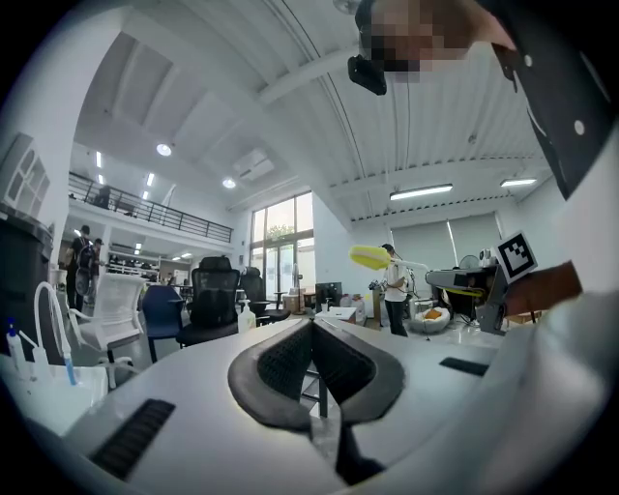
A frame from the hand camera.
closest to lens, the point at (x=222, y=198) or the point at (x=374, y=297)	the point at (x=374, y=297)
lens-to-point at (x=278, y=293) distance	2.3 m
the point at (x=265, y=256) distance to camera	6.0 m
